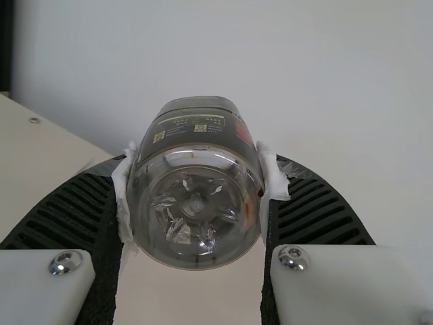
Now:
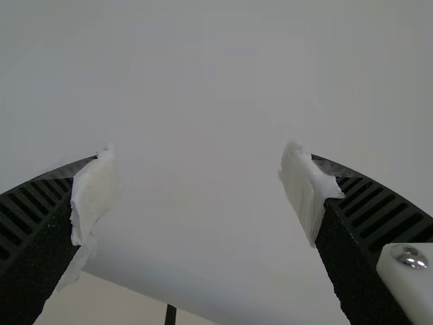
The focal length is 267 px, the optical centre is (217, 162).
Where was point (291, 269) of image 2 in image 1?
out of view
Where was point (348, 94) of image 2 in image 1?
out of view
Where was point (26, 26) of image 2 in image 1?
out of view
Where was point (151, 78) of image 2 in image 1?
[413, 15]
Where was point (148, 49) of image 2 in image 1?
out of view
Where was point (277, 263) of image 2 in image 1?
out of view
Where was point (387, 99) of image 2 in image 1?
out of view
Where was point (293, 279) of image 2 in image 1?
out of view
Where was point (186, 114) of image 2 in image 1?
out of view
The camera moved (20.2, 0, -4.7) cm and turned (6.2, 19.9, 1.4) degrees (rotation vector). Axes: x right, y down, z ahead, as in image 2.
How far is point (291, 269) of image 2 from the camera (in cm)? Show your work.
Match in image 1: out of view, so can't triangulate
Depth by eye ≈ 51.5 cm
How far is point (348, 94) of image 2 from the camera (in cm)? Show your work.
Match in image 1: out of view, so can't triangulate
Depth by eye ≈ 43.4 cm
